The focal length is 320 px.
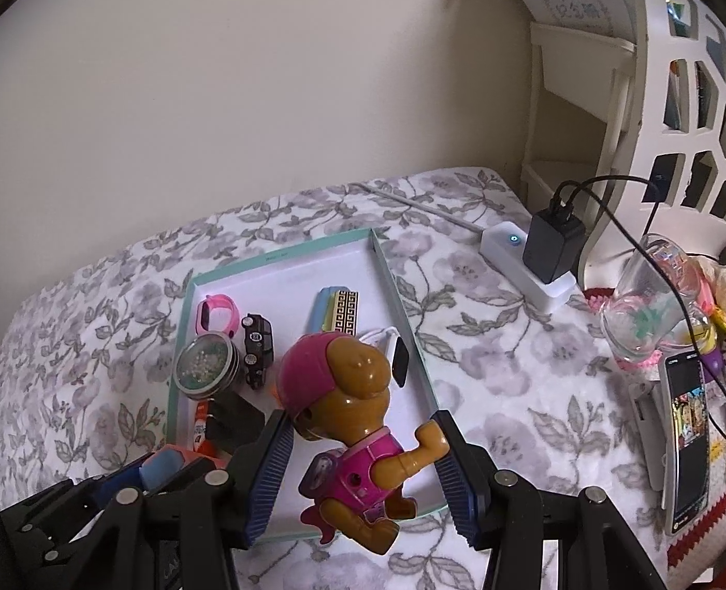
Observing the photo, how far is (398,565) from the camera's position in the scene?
0.17 m

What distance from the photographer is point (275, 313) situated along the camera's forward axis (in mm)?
333

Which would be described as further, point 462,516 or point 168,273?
point 168,273

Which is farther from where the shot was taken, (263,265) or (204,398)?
(263,265)

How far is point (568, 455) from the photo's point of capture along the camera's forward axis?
0.645 ft

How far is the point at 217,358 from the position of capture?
10.61 inches

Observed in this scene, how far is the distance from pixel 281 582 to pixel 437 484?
145mm

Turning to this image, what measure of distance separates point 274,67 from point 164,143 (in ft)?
0.73

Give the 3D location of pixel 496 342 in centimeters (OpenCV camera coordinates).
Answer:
(12.6, 4.2, 27.9)

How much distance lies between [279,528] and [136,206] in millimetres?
596

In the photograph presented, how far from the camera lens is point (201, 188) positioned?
0.49 meters

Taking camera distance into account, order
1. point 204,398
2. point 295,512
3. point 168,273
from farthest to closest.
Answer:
point 168,273
point 204,398
point 295,512

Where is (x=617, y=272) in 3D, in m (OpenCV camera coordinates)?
(0.322, -0.041, 0.310)

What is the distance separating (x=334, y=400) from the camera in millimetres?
92

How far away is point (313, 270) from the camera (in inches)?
14.53

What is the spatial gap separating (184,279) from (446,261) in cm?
35.0

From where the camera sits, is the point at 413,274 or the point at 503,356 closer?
the point at 503,356

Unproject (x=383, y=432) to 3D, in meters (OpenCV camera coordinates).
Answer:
(0.007, 0.044, 0.095)

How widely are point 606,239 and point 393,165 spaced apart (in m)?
0.36

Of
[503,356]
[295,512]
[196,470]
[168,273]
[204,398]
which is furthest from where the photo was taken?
[168,273]

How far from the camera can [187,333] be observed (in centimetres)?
31.5

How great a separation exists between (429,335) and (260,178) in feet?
1.30

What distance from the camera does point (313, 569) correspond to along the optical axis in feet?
0.55
